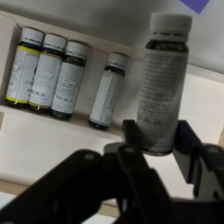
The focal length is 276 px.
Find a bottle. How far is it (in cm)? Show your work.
Position in the image: (163, 84)
Opposite edges: (150, 154), (172, 14)
Size in pixels = sqrt((172 - 150)^2 + (154 - 14)^2) = 142 px
Real size ≈ 8.0 cm
Depth = focal length * real size / size in pixels = 276 * 8.0 / 142 = 15.5 cm
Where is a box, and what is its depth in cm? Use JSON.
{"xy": [41, 150], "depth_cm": 30.5}
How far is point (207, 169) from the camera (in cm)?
11.5
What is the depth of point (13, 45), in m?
0.276
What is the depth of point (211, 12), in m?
0.302
